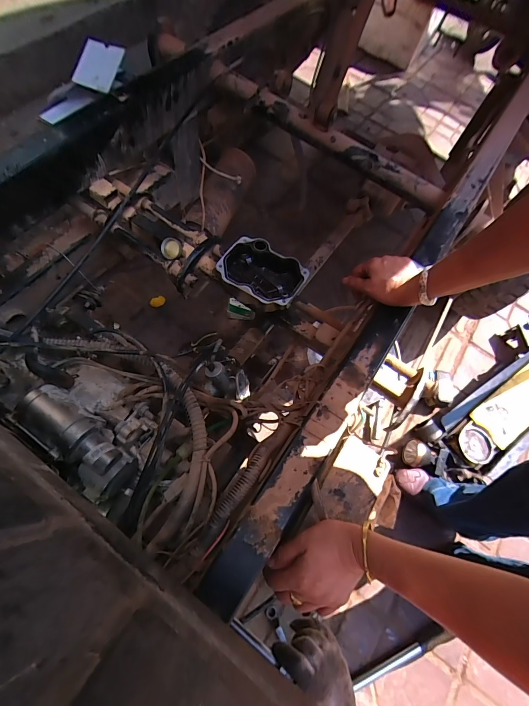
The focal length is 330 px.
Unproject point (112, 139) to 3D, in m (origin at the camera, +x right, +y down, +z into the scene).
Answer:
(-0.298, -0.418, 0.638)

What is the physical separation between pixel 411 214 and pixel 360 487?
1.26m

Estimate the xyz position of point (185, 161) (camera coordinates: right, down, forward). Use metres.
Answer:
(-0.205, -0.499, 0.847)

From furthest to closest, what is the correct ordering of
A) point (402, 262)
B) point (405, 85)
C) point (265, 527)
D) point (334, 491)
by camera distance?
point (405, 85)
point (402, 262)
point (334, 491)
point (265, 527)

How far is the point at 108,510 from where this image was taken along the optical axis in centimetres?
47.3

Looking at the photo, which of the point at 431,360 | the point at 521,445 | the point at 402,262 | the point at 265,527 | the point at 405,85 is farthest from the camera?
the point at 405,85

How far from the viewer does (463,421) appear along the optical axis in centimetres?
101.2

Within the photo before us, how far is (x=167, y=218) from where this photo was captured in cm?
69.3

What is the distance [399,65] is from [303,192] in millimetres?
1493

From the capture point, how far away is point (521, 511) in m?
0.64

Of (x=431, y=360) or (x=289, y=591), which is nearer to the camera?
(x=289, y=591)

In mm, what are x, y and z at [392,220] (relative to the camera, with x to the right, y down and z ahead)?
(509, -528, 1296)

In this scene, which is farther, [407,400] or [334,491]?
[407,400]

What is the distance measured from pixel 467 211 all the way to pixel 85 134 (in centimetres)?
73.8

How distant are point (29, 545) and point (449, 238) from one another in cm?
68.0

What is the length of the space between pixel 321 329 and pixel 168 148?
56.6cm

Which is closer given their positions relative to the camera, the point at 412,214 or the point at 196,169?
the point at 196,169

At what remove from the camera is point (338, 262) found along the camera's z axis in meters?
1.19

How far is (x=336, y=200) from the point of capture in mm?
1429

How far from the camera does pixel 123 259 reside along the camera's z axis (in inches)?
32.27

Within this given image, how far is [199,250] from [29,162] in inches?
12.15

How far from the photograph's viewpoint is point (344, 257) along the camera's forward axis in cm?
121.0

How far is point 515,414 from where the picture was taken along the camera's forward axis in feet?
3.37
